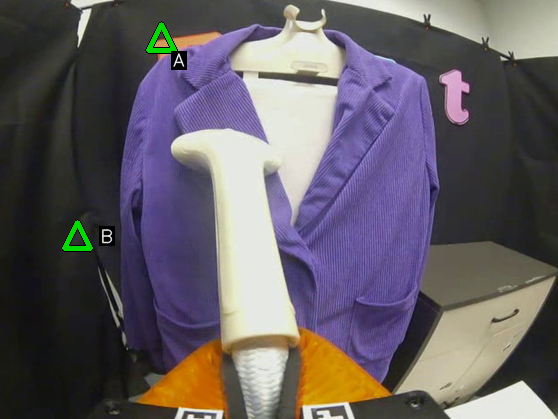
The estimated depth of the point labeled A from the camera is 92 cm.
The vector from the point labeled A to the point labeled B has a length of 93 cm.
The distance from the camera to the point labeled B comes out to 89 cm.
